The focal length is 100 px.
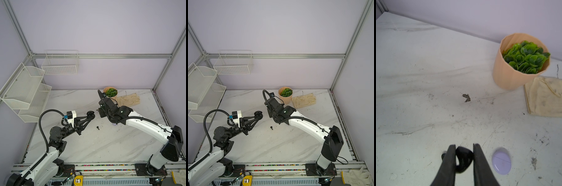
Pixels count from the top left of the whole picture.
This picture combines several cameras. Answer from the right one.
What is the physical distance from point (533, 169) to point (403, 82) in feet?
1.556

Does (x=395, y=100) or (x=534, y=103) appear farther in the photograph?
(x=534, y=103)

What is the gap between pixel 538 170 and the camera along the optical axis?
0.298 m

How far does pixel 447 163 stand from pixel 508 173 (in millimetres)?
294

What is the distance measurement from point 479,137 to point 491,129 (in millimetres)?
43

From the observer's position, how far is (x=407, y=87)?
35.5 cm

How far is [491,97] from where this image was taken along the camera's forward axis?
14.36 inches

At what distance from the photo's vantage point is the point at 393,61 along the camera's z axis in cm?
38.9

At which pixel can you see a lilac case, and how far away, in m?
[501, 160], 0.280 m

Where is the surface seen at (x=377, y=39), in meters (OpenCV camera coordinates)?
(-0.397, -0.218, 0.425)

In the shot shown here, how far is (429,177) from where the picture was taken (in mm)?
269

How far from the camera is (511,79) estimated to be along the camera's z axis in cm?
29.9

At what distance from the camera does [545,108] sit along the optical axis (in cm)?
36.0

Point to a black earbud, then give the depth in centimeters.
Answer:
(463,158), 9.6 centimeters

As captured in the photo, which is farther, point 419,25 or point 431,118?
point 419,25

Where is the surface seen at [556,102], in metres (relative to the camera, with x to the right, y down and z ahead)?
(0.294, 0.030, 0.371)

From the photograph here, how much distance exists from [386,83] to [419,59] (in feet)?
0.473

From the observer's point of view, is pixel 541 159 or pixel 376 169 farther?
pixel 541 159

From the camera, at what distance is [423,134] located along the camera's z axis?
0.305 m
